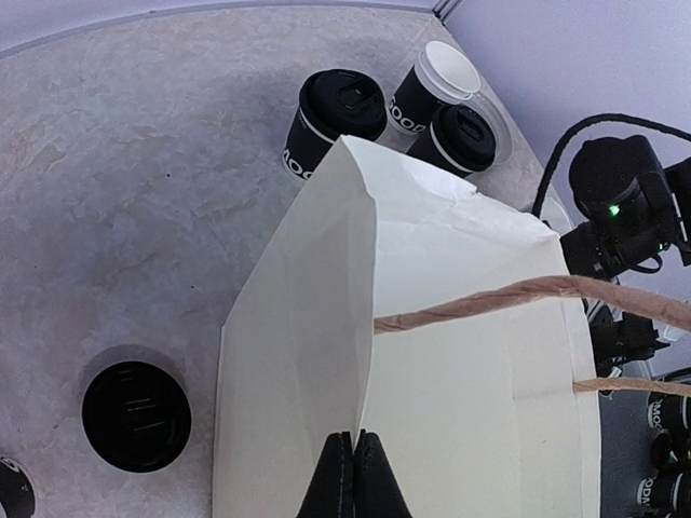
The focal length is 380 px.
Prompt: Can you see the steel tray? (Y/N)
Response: N.

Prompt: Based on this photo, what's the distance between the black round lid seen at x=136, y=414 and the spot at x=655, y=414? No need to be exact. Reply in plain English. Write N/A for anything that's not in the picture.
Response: approx 94 cm

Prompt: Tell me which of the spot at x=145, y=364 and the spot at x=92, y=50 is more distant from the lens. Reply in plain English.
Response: the spot at x=92, y=50

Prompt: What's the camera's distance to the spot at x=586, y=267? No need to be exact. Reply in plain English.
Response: The depth is 29 cm.

